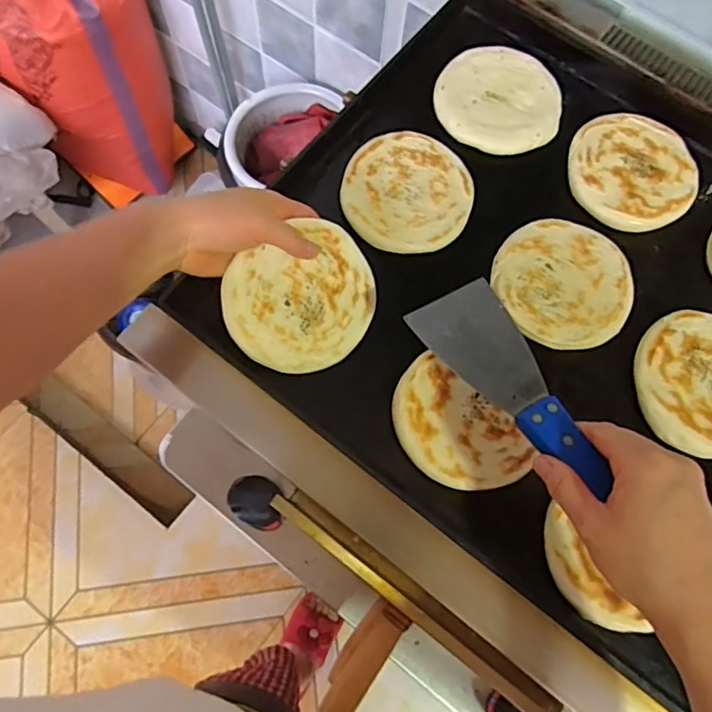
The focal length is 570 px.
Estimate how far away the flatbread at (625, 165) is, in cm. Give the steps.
Edges: (567, 173), (699, 173)
Actual span ≈ 13.0 cm
Span in the image = 699 − 567 = 132 px
Depth = focal length × actual span / span in the image = 570 × 13.0 / 132 = 56.1 cm
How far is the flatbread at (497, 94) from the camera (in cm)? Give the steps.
Edges: (432, 100), (562, 100)
Actual span ≈ 13.5 cm
Span in the image = 562 − 432 = 130 px
Depth = focal length × actual span / span in the image = 570 × 13.5 / 130 = 59.2 cm
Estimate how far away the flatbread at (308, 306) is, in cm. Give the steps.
Edges: (219, 296), (376, 296)
Actual span ≈ 13.4 cm
Span in the image = 376 − 219 = 157 px
Depth = focal length × actual span / span in the image = 570 × 13.4 / 157 = 48.6 cm
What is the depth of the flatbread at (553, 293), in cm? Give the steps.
Edges: (489, 282), (633, 282)
Actual span ≈ 13.4 cm
Span in the image = 633 − 489 = 144 px
Depth = focal length × actual span / span in the image = 570 × 13.4 / 144 = 53.0 cm
